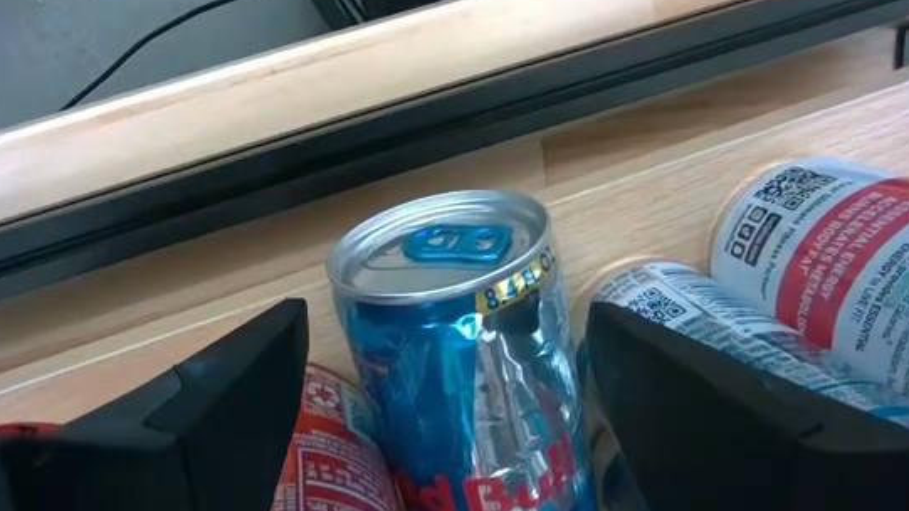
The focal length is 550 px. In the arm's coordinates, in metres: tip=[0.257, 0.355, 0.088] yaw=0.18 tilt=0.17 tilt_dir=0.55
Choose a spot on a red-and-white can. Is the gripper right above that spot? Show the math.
Red-and-white can: at (822, 242)
Where the gripper would land: (449, 323)
Gap right in the picture ≈ 0.098 m
Gap up in the picture ≈ 0.008 m
Picture right, in the arm's axes = (cos(yaw), sin(yaw)) = (cos(0.18), sin(0.18)) = (0.984, 0.179)
Picture up, in the arm's axes = (-sin(yaw), cos(yaw)) = (-0.179, 0.984)
Move = gap right × picture right + gap up × picture up = 0.098 × (0.984, 0.179) + 0.008 × (-0.179, 0.984) = (0.095, 0.025) m
New position = tip + move = (0.257, 0.355) + (0.095, 0.025) = (0.352, 0.380) m
Distance to move = √(0.095² + 0.025²) = 0.098 m
Lined up (within 0.02 m)? 0.098 ≥ 0.02, so no
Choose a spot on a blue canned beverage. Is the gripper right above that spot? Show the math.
Blue canned beverage: at (446, 274)
Where the gripper would land: (449, 323)
Gap right in the picture ≈ 0.000 m
Gap up in the picture ≈ 0.009 m
Picture right, in the arm's axes = (cos(yaw), sin(yaw)) = (cos(0.18), sin(0.18)) = (0.984, 0.179)
Picture up, in the arm's axes = (-sin(yaw), cos(yaw)) = (-0.179, 0.984)
Move = gap right × picture right + gap up × picture up = 0.000 × (0.984, 0.179) + 0.009 × (-0.179, 0.984) = (-0.002, 0.009) m
New position = tip + move = (0.257, 0.355) + (-0.002, 0.009) = (0.255, 0.364) m
Distance to move = √((-0.002)² + 0.009²) = 0.009 m
Lined up (within 0.02 m)? 0.009 < 0.02, so yes
